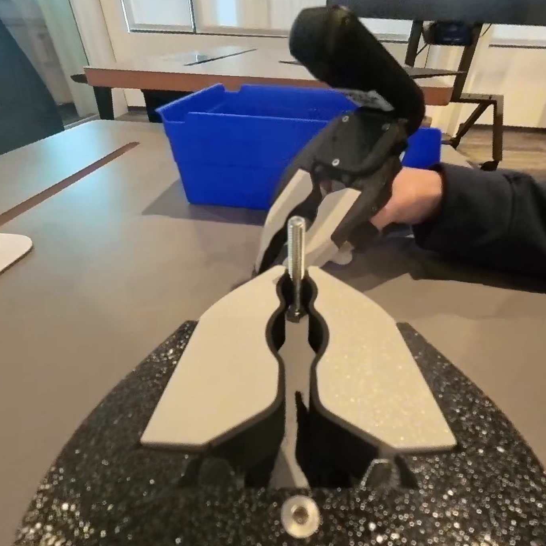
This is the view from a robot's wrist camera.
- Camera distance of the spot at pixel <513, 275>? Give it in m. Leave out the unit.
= 0.288
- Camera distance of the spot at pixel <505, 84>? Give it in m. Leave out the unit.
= 3.230
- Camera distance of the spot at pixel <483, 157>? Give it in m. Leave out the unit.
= 2.794
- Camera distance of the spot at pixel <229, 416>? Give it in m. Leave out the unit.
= 0.068
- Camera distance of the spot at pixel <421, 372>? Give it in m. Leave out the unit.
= 0.075
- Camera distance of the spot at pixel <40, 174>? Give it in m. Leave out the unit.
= 0.491
